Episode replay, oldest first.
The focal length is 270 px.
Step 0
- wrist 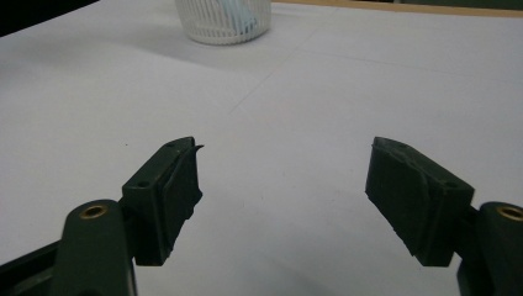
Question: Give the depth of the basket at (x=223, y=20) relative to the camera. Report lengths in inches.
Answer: Around 12.3 inches

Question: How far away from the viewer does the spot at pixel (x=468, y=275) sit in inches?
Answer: Around 2.6 inches

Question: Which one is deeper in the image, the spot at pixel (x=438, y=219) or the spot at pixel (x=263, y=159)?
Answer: The spot at pixel (x=263, y=159)

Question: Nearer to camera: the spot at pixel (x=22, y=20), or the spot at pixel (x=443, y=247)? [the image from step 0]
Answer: The spot at pixel (x=443, y=247)

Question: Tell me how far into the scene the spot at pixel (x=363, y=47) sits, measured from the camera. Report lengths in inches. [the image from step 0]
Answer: Around 11.9 inches

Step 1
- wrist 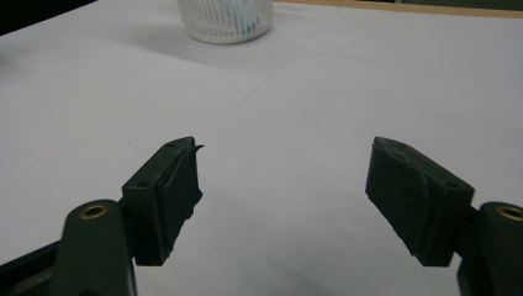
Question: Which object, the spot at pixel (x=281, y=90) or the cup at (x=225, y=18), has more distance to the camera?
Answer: The cup at (x=225, y=18)

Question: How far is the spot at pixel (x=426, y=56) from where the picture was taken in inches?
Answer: Around 10.9 inches

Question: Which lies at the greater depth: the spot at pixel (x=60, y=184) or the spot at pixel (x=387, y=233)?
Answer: The spot at pixel (x=60, y=184)

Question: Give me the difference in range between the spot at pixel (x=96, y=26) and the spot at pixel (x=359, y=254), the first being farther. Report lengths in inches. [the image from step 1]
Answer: Around 12.0 inches

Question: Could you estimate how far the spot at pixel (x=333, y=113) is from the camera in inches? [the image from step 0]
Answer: Around 8.9 inches

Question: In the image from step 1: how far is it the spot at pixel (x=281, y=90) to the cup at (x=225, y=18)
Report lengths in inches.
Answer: Around 5.0 inches

